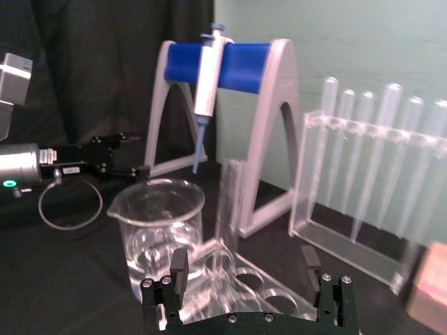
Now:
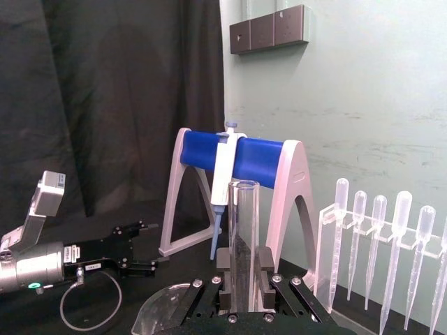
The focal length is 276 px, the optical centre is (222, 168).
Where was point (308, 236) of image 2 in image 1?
[292, 152]
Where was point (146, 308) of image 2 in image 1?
[123, 196]
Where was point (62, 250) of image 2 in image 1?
[37, 151]
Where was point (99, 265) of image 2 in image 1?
[78, 169]
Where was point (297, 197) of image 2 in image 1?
[284, 105]
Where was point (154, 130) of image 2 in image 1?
[138, 55]
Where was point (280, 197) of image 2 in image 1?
[265, 101]
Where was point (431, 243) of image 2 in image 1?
[414, 139]
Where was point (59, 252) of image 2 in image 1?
[33, 152]
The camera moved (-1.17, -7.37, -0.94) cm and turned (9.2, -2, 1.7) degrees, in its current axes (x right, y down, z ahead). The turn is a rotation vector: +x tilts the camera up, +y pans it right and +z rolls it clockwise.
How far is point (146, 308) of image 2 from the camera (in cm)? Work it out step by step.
In image 1: (123, 196)
Lens distortion: small
With the camera's turn undone = (123, 196) rotated by (-9.2, 2, -1.7) degrees = (132, 244)
Shift in y = 244 - 308 = -64 px
Pixels from centre = 244 - 168 = 76 px
Depth = (focal length × move down - pixels from centre × move ahead) / shift = (276 × (-7.37) - 76 × (-0.94)) / (-64) = (-2034.12 - (-71.44)) / (-64) = -1962.68 / (-64) = 30.7 cm
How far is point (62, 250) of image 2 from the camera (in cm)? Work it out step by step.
In image 1: (37, 151)
Lens distortion: small
With the camera's turn undone = (37, 151) rotated by (-9.2, 2, -1.7) degrees = (50, 201)
Shift in y = 201 - 250 = -49 px
Pixels from centre = 201 - 168 = 33 px
Depth = (focal length × move down - pixels from centre × move ahead) / shift = (276 × (-7.37) - 33 × (-0.94)) / (-49) = (-2034.12 - (-31.02)) / (-49) = -2003.1 / (-49) = 40.9 cm
